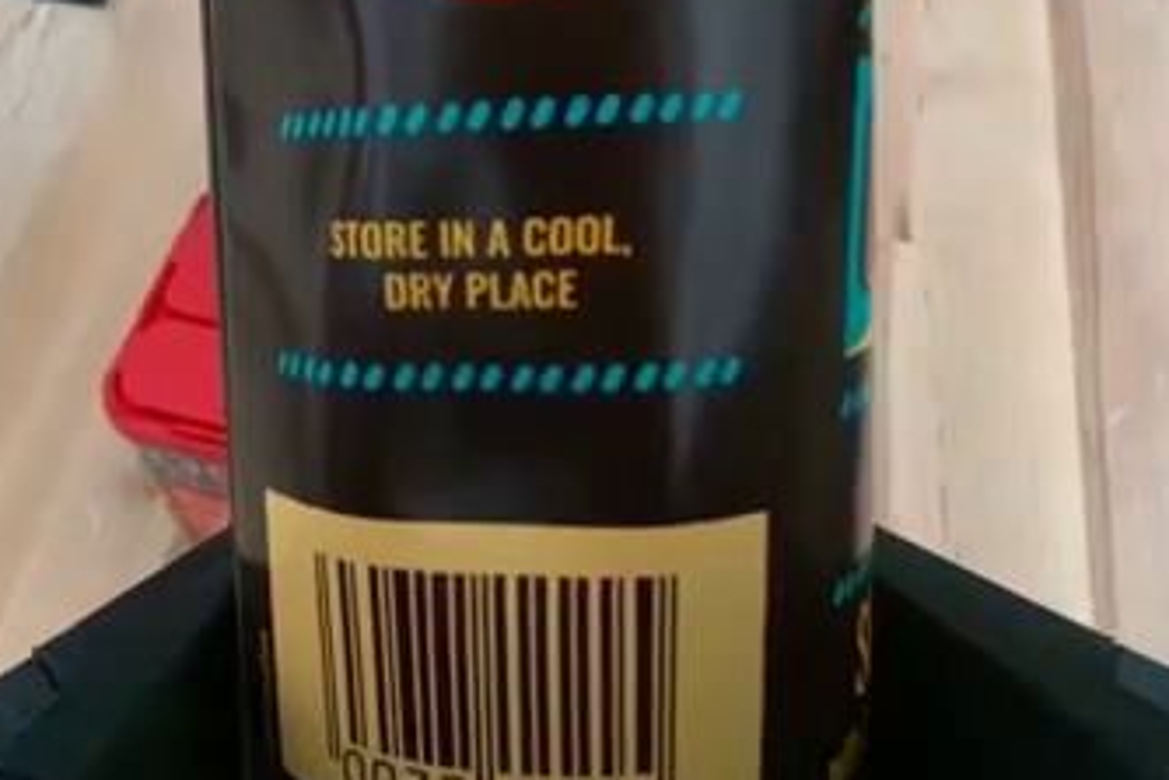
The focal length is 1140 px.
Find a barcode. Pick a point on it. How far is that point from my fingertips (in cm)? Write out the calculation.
Where the fingertips would meet: pixel (538, 569), depth ≈ 11.0 cm
Barcode: pixel (498, 673), depth ≈ 6.9 cm
Forward = object depth − fingertip depth = 6.9 − 11.0 = -4.1 cm
Right of the fingertips ≈ -0.6 cm
Down from the fingertips ≈ -0.1 cm
Distance = √(forward² + right² + down²) = √((-4.1)² + (-0.6)² + (-0.1)²) = 4.1 cm
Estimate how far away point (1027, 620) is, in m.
0.077
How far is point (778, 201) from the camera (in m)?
0.067
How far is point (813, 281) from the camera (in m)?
0.069
